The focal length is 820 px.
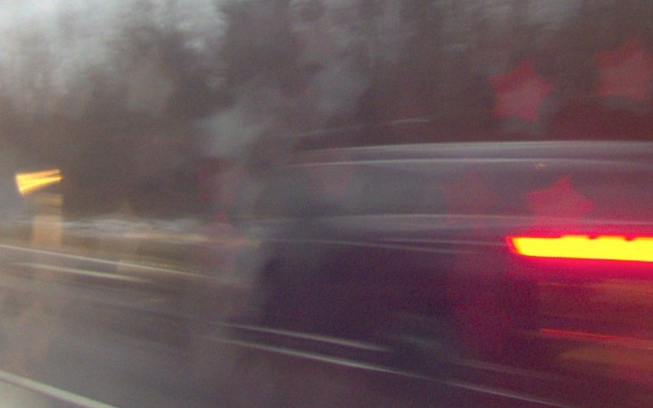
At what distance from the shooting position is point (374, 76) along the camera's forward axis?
672 inches

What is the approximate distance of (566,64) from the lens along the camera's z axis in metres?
14.5

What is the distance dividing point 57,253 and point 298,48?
26.9 feet

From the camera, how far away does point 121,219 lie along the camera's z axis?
74.1 feet

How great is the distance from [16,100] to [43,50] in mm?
6277

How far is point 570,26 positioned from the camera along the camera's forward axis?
50.3ft

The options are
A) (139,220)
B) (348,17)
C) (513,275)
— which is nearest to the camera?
(513,275)

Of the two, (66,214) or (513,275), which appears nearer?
(513,275)

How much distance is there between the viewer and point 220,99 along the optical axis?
2075 centimetres

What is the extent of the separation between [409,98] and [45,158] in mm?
15070

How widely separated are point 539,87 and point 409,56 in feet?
13.8

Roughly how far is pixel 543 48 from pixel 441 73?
2.89 metres

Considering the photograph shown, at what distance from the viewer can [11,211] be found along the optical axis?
28.9 metres

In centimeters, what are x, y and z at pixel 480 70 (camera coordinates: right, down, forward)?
(309, -264, 1681)

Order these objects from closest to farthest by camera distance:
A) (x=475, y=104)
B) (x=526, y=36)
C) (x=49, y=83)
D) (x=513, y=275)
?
(x=513, y=275) < (x=526, y=36) < (x=475, y=104) < (x=49, y=83)

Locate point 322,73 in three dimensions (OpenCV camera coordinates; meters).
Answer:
(-0.13, -2.94, 18.95)

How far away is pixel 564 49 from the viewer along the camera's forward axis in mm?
14713

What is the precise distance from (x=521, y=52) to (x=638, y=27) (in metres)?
2.43

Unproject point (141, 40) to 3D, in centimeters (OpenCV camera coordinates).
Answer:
(-568, -488, 2469)

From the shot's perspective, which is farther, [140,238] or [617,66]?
[140,238]

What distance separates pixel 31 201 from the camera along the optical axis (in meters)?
28.5

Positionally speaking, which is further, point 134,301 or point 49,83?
point 49,83

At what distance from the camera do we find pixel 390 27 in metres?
18.2
